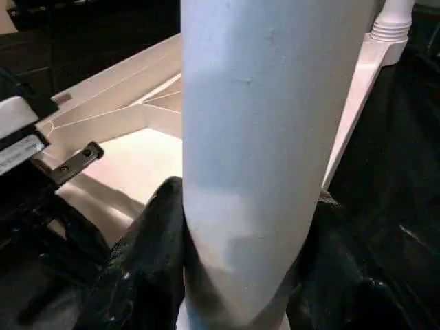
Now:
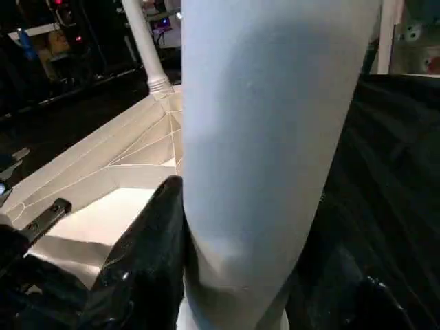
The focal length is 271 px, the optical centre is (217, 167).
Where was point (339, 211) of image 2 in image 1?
on the gripper
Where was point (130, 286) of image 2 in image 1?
on the gripper
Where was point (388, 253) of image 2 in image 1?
[415, 291]
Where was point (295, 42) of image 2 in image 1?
out of view
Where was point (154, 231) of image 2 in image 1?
on the gripper
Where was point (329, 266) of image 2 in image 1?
on the gripper
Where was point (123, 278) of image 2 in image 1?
on the gripper
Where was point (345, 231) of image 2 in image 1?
on the gripper
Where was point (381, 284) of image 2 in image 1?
on the gripper
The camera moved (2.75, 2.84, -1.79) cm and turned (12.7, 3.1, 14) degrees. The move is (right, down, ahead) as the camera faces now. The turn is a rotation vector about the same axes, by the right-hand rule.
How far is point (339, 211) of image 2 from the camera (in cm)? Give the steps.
Same point in image 1: it moves with the camera, so can't triangulate
Estimated depth: about 6.9 cm
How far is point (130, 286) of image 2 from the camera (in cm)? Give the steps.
Same point in image 1: it moves with the camera, so can't triangulate
Estimated depth: about 4.8 cm
